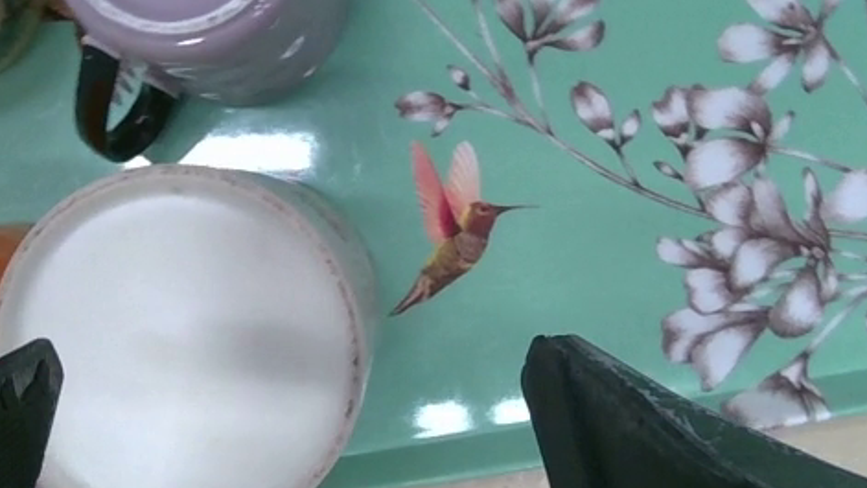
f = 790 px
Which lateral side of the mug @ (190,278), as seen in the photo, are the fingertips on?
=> Right
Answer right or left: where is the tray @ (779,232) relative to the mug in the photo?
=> Right
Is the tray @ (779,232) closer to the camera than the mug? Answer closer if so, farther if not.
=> Farther
